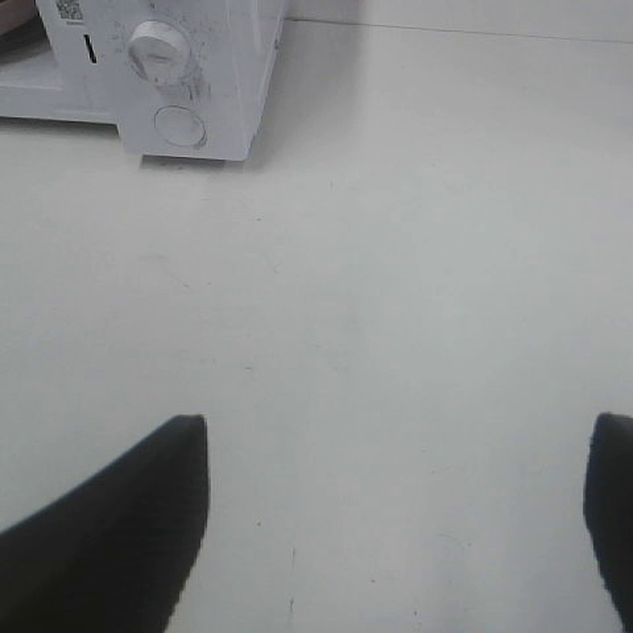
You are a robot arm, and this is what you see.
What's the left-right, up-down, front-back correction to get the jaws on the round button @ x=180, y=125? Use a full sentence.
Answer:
The move is 6.0 inches to the left, 0.5 inches up and 15.5 inches forward.
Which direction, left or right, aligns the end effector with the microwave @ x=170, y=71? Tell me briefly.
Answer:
Looks like left.
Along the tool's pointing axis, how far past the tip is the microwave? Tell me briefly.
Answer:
14.0 inches along the approach axis.
